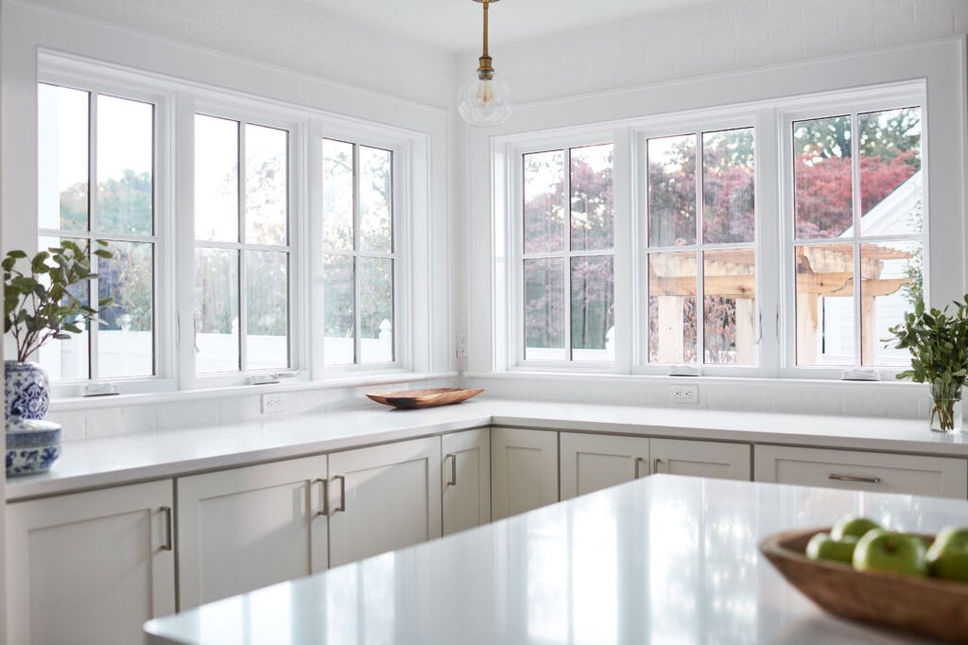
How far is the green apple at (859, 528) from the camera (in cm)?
112.4
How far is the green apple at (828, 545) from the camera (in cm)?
107.5
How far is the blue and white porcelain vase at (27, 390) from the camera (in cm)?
244.3
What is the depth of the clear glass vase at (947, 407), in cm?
309.2
